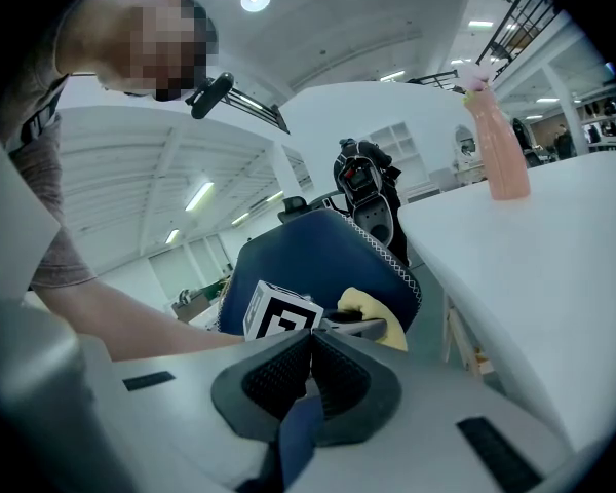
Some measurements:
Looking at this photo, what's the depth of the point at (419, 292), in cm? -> 19.8
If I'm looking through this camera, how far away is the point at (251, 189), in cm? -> 447.6
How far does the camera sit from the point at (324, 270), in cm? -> 29.3
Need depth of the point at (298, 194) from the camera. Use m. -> 2.563
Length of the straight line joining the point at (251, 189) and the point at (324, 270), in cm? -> 488.8
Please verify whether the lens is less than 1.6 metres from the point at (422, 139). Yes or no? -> no
